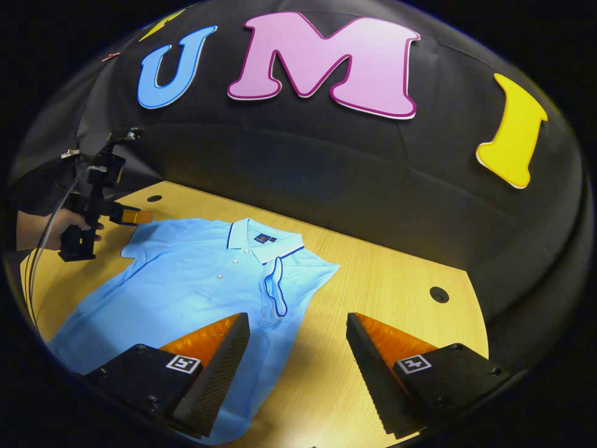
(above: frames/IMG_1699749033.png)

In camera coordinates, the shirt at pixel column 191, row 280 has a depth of 28 cm.
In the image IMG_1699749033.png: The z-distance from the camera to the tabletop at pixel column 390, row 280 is 36 cm.
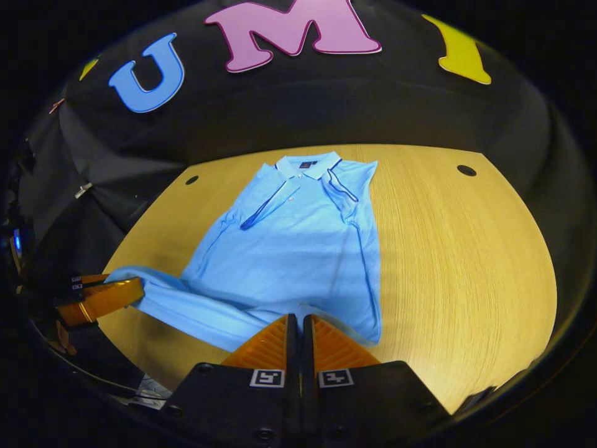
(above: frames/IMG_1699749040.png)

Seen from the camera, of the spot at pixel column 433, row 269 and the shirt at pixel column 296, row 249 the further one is the shirt at pixel column 296, row 249.
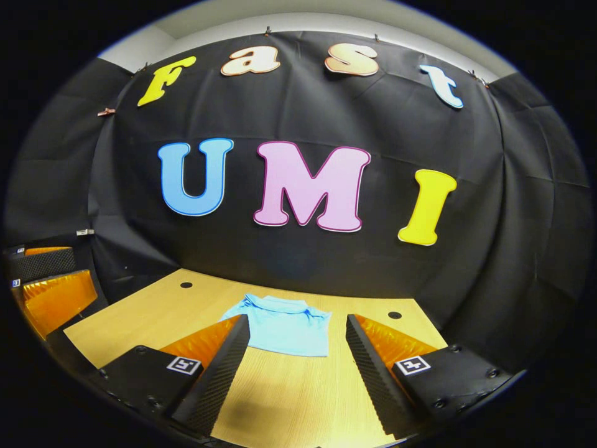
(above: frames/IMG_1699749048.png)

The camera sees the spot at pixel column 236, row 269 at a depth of 77 cm.
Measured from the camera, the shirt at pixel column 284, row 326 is 54 cm away.
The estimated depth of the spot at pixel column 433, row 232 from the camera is 61 cm.
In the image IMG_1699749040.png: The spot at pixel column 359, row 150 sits 49 cm from the camera.
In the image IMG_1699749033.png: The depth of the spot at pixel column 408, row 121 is 26 cm.
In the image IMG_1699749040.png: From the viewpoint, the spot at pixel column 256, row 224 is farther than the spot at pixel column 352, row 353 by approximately 28 cm.
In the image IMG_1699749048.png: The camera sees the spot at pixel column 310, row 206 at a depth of 64 cm.
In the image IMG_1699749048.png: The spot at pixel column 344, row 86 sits 52 cm from the camera.
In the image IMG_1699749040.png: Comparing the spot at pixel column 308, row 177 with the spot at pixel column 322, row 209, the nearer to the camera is the spot at pixel column 322, row 209.
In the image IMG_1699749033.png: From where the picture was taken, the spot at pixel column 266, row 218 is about 52 cm away.
